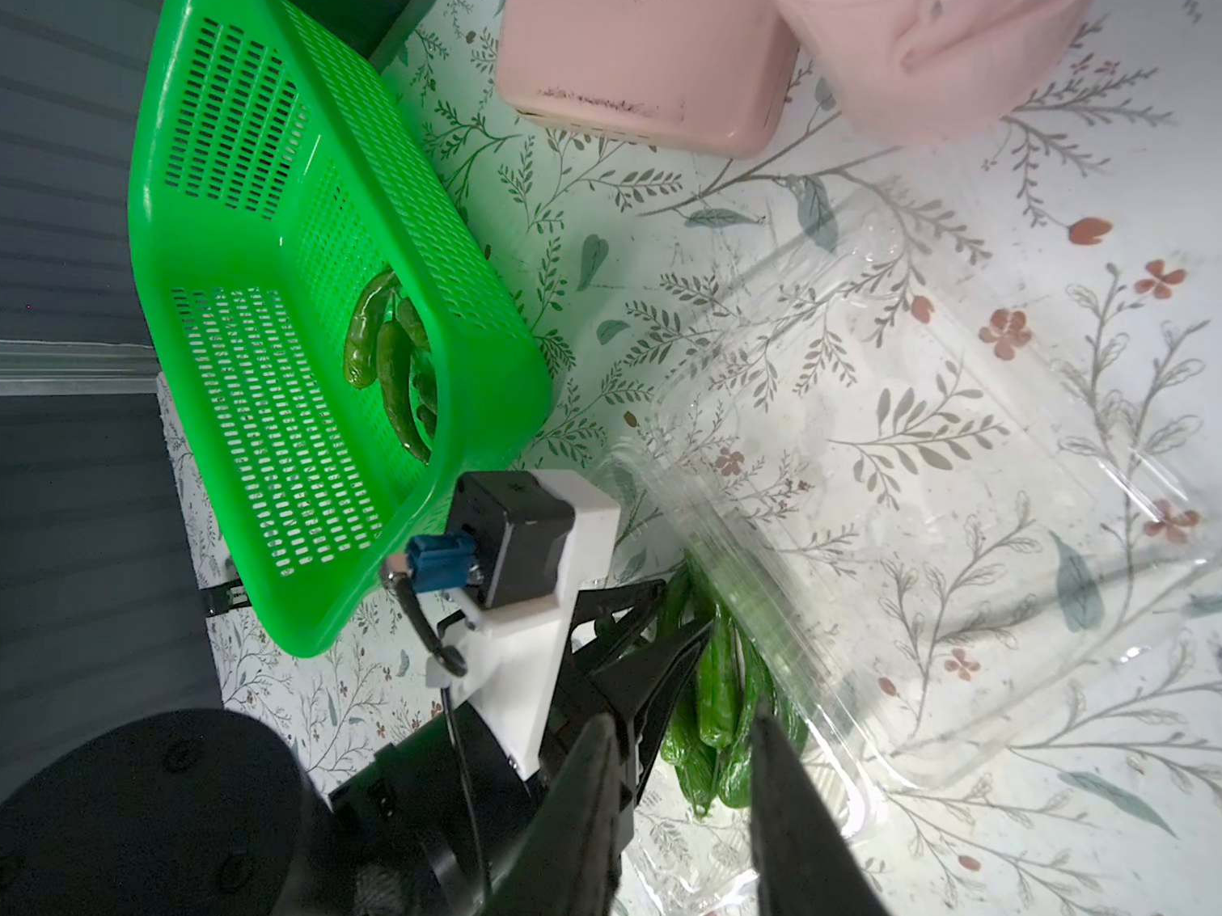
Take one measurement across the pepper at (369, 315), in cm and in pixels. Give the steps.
Actual size ≈ 8.2 cm
Edges: (353, 386), (380, 273)
Size in the image = √((380 − 353)² + (386 − 273)²) = 116 px
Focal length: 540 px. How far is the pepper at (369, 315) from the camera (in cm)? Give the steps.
Distance = focal length × actual size ÷ size in the image = 540 × 8.2 ÷ 116 = 38.2 cm
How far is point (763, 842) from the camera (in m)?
0.07
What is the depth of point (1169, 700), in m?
0.19
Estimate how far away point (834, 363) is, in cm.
24.3
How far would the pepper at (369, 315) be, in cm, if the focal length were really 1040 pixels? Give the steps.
Distance = focal length × actual size ÷ size in the image = 1040 × 8.2 ÷ 116 = 73.5 cm
